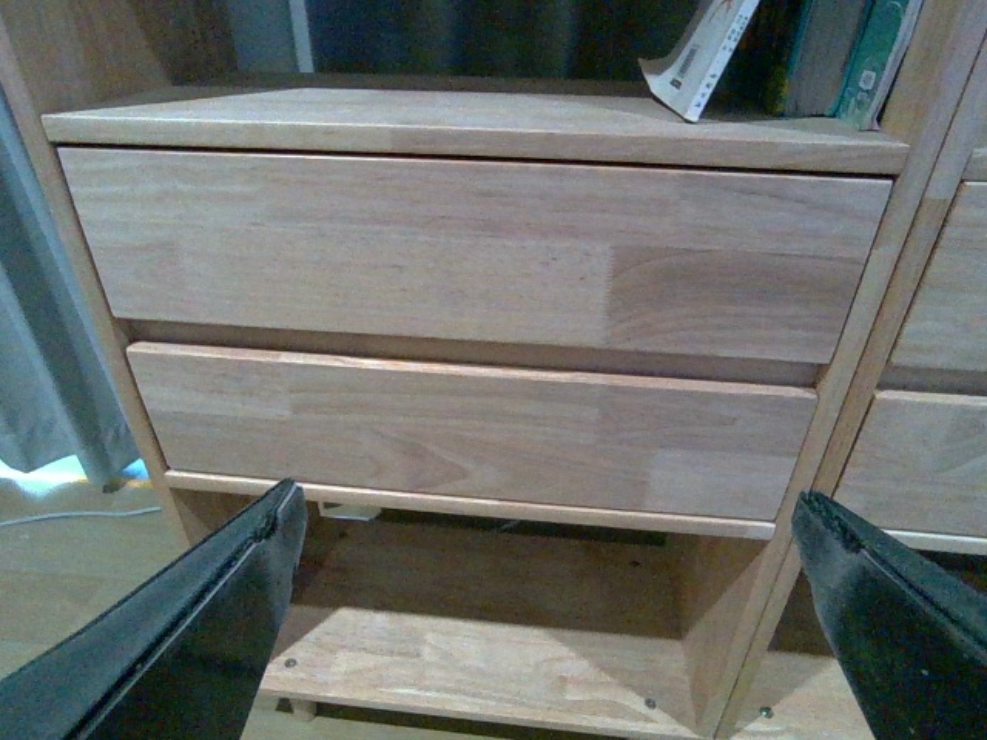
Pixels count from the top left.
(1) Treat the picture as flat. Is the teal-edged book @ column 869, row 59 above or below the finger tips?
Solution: above
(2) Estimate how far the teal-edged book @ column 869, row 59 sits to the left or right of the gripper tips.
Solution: right 0.238 m
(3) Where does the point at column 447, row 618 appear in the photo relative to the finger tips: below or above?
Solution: below
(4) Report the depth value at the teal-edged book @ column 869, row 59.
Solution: 0.399 m
